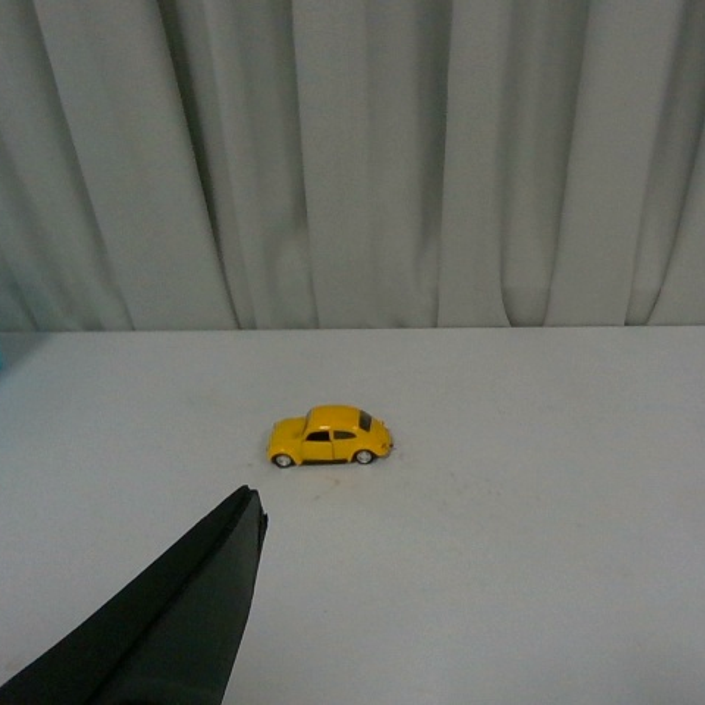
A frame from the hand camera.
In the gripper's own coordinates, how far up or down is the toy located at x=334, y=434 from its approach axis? Down: 0.202 metres
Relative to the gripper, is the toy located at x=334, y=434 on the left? Yes
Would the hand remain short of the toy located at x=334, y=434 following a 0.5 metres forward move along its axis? No
